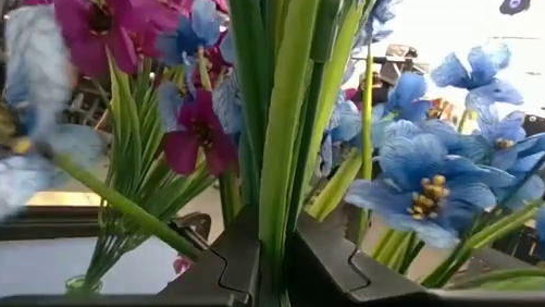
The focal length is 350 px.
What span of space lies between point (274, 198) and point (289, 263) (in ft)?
0.07

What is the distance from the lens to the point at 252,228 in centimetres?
8.5

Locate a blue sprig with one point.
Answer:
(420, 182)

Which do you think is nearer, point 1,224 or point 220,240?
point 220,240

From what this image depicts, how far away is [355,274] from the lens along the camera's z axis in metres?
0.07

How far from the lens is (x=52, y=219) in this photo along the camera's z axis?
1.572 feet

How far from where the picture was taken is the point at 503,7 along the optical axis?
12.400 feet

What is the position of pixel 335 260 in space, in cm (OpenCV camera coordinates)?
(1.2, 2.1, 7.1)

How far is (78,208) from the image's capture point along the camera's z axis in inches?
20.66

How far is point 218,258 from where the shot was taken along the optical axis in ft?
0.23

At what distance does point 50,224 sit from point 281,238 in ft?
1.62

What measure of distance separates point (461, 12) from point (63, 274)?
4.61 m

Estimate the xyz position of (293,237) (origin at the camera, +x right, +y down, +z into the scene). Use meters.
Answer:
(0.005, 0.021, 0.087)

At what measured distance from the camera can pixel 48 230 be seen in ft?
1.49

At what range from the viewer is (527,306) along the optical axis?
0.120ft

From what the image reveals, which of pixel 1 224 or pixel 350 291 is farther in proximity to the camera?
pixel 1 224

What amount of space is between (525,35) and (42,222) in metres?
4.43
